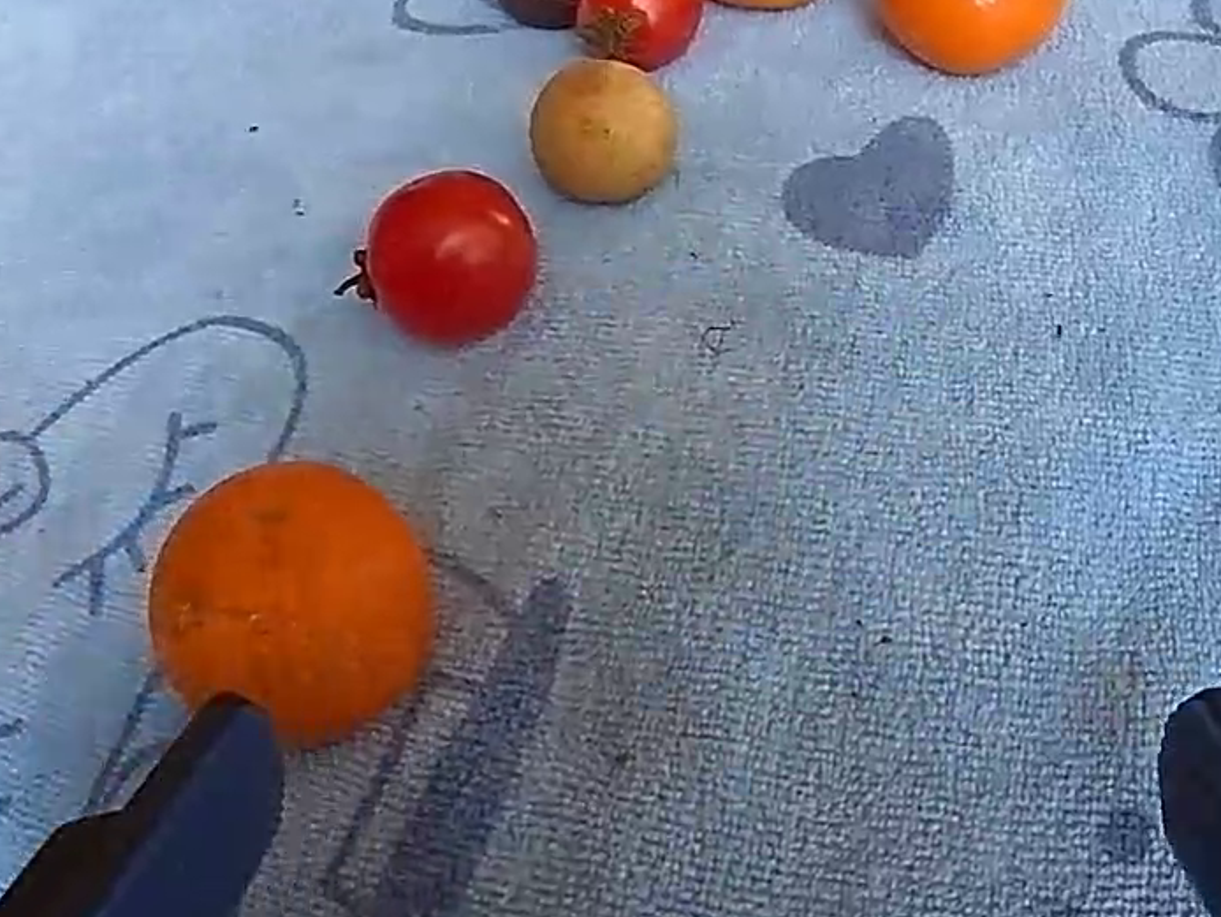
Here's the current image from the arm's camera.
1. Considering only the orange located at (289,597) and the kiwi, is the kiwi in the background or the foreground? Answer in JSON.
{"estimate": "the background"}
2. In top-left-origin pixel coordinates, is the y of the kiwi minus the y of the orange located at (289,597) negative or positive? Answer in JSON.
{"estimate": "negative"}
3. Which edge should a side-to-side scan start from, right or left, if the orange located at (289,597) is meant to come after the kiwi? Answer in JSON.
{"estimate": "right"}
4. If you tore the picture into two strips with a vertical tear separating the orange located at (289,597) from the kiwi, which strip would the kiwi be on, the right or left strip? Answer in JSON.
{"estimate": "right"}
5. If a radar at the camera scanned the scene, which of the orange located at (289,597) or the kiwi would give the shorter echo delay? Answer in JSON.
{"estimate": "the orange"}
